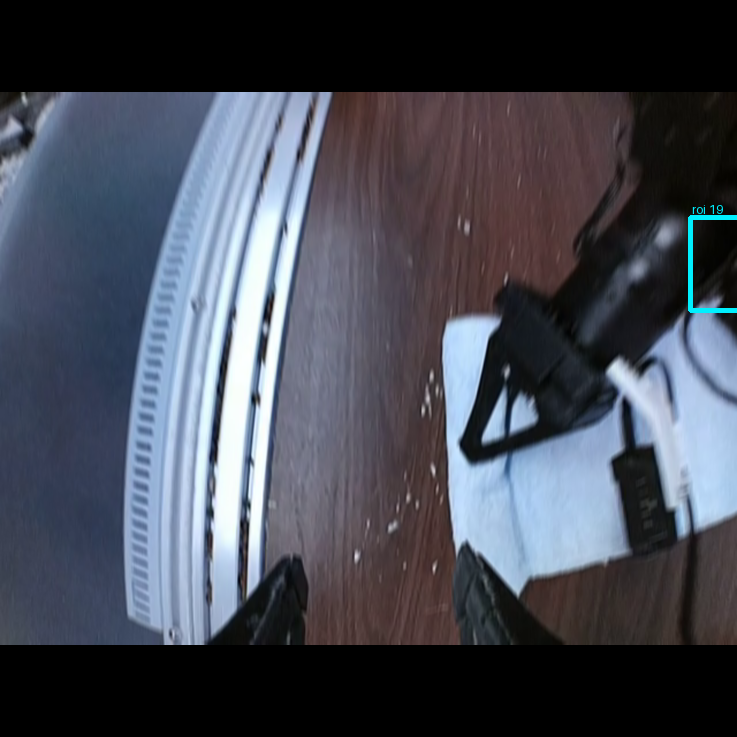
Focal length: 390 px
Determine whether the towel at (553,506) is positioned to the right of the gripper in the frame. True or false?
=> True
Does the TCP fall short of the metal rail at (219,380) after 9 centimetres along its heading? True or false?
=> True
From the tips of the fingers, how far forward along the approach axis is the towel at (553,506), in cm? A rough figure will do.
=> Around 11 centimetres
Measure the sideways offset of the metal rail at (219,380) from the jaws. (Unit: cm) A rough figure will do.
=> Left 12 centimetres
